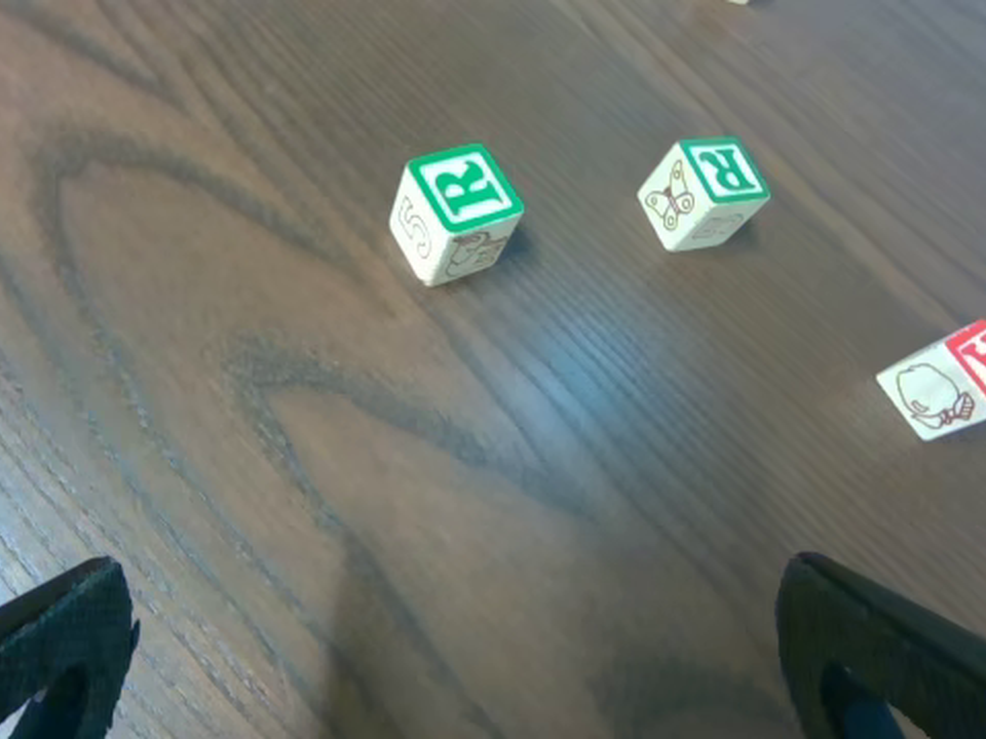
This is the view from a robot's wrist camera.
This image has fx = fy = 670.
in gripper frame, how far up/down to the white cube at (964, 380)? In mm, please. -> down 29 mm
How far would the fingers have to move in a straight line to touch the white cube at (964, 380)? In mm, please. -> 228 mm
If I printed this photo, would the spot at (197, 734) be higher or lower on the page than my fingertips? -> lower
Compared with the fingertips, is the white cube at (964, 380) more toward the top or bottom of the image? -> top
